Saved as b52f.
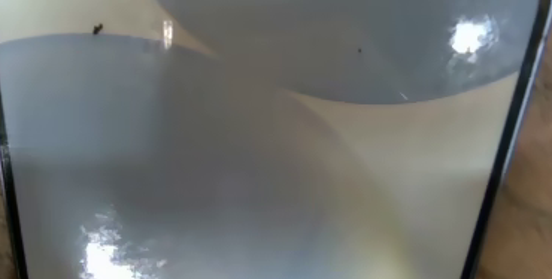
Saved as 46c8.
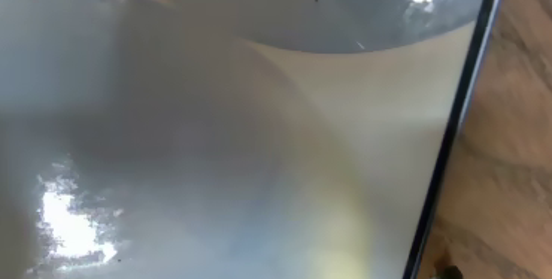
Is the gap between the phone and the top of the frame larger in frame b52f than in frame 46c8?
yes
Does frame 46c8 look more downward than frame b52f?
yes
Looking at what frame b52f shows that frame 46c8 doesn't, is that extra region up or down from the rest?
up
